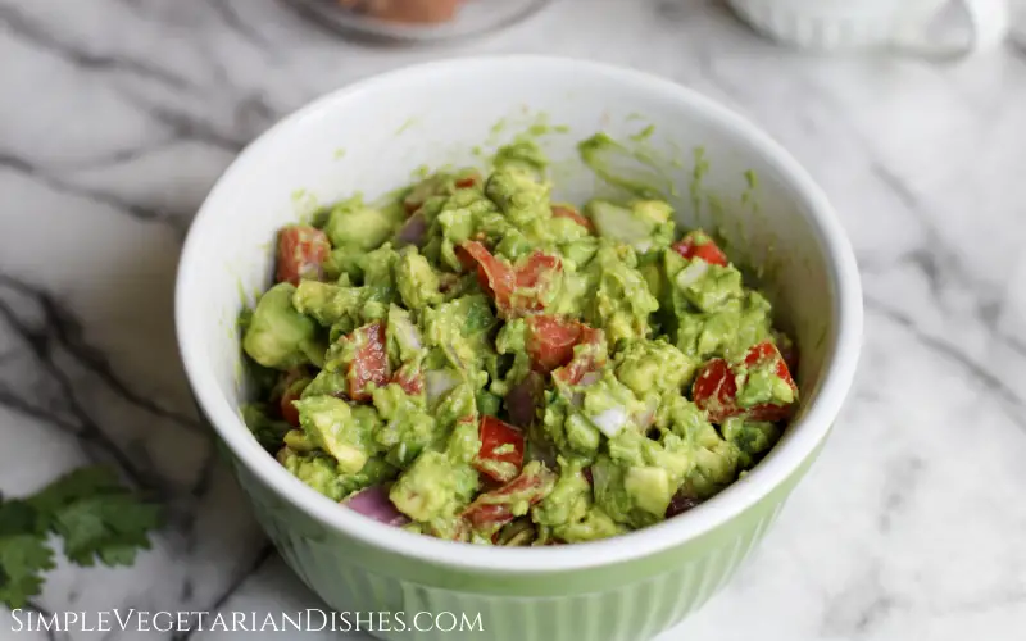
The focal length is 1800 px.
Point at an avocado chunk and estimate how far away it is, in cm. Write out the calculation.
Pixel: (339, 430)
Endpoints: (300, 399), (370, 454)
Size in the image = √((370 - 300)² + (454 - 399)²) = 89 px
Actual size ≈ 2.0 cm
Depth = focal length · actual size / size in the image = 1800 · 2.0 / 89 = 40.4 cm
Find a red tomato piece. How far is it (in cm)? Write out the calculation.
Pixel: (726, 386)
Endpoints: (693, 398), (790, 373)
Size in the image = √((790 - 693)² + (398 - 373)²) = 100 px
Actual size ≈ 2.4 cm
Depth = focal length · actual size / size in the image = 1800 · 2.4 / 100 = 43.2 cm
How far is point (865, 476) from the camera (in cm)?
48.8
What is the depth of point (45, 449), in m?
0.493
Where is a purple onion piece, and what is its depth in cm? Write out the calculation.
Pixel: (376, 507)
Endpoints: (353, 495), (408, 522)
Size in the image = √((408 - 353)² + (522 - 495)²) = 61 px
Actual size ≈ 1.4 cm
Depth = focal length · actual size / size in the image = 1800 · 1.4 / 61 = 41.3 cm
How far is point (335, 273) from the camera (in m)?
0.457
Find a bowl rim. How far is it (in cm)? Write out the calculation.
Pixel: (575, 551)
Endpoints: (185, 362), (857, 336)
Size in the image = √((857 - 185)² + (362 - 336)²) = 673 px
Actual size ≈ 14.9 cm
Depth = focal length · actual size / size in the image = 1800 · 14.9 / 673 = 39.9 cm
